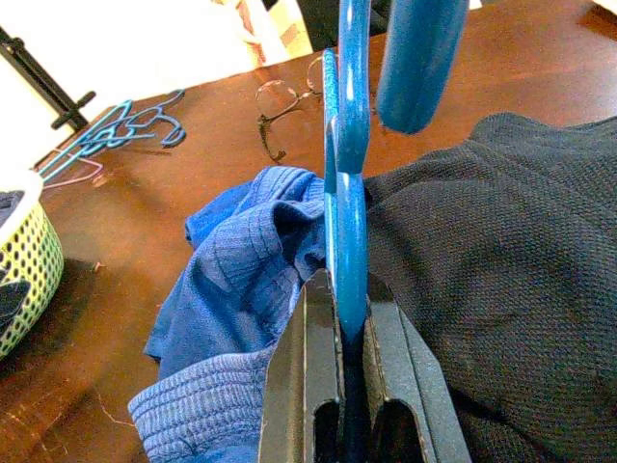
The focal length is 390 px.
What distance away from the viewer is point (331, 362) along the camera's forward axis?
0.234 feet

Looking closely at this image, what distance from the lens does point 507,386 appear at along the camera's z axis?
0.086 m

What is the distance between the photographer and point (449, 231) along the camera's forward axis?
116mm

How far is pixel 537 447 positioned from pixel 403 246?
2.55 inches

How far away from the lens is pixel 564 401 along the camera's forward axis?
78 mm

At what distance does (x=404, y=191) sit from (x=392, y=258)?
0.089 ft

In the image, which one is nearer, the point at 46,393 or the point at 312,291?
the point at 312,291

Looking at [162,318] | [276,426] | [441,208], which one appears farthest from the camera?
[162,318]

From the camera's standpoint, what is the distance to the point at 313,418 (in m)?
0.063

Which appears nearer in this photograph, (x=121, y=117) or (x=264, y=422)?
(x=264, y=422)

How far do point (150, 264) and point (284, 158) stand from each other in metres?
0.176

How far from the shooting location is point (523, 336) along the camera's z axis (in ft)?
0.289

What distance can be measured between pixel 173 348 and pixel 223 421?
0.045m

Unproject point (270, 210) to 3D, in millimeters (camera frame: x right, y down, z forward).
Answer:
(-16, -8, 188)

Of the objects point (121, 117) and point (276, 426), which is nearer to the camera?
point (276, 426)

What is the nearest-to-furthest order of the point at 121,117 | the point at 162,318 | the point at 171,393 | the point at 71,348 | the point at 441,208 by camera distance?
the point at 441,208 → the point at 171,393 → the point at 162,318 → the point at 71,348 → the point at 121,117

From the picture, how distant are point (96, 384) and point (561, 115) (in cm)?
41.4

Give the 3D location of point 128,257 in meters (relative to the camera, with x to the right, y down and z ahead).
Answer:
(-0.188, 0.031, 0.422)

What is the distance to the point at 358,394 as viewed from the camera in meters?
0.078

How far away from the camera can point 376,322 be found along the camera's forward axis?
7.9 centimetres

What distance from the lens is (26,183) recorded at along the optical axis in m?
0.420

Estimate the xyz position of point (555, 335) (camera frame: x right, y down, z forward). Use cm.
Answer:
(5.5, 2.3, 8.4)

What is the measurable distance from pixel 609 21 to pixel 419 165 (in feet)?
1.099
